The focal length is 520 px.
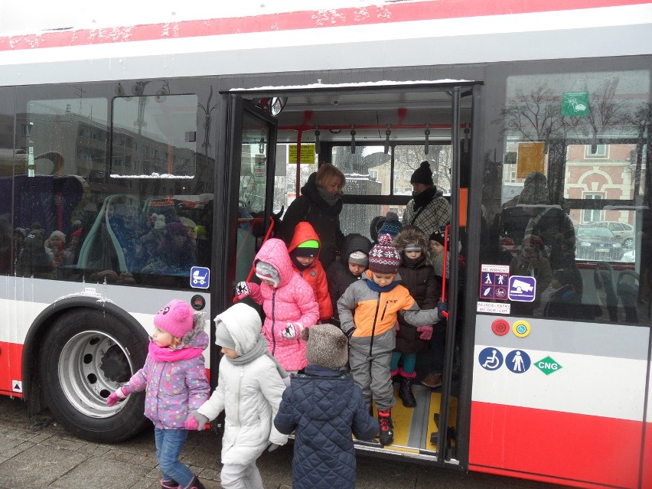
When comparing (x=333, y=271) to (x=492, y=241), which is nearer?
(x=492, y=241)

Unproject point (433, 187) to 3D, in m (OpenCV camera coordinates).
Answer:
(0.96, -0.51, 4.68)

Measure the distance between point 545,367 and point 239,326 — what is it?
1678 millimetres

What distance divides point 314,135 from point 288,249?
205 centimetres

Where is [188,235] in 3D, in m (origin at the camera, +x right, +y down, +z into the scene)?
(-0.92, -0.06, 3.49)

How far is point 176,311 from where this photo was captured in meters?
2.89

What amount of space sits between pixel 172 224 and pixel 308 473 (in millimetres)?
1890

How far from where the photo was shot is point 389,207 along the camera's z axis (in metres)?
5.50

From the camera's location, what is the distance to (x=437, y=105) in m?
4.21

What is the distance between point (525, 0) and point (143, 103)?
2.46m

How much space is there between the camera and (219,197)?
133 inches

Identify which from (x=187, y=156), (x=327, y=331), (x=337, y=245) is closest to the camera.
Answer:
(x=327, y=331)

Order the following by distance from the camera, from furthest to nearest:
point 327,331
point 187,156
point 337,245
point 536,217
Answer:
point 337,245 → point 187,156 → point 536,217 → point 327,331

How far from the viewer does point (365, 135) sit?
552 centimetres

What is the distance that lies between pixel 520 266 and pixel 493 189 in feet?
1.50

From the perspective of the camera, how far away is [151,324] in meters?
3.60

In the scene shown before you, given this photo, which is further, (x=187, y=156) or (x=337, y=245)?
(x=337, y=245)

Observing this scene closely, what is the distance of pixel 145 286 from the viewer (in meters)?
3.61

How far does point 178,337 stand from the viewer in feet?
9.68

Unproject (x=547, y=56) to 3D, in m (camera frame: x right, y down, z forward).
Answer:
(1.20, -1.02, 2.83)

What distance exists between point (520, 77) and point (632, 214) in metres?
0.94

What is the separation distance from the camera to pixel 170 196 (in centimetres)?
351

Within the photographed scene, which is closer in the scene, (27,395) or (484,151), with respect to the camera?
(484,151)
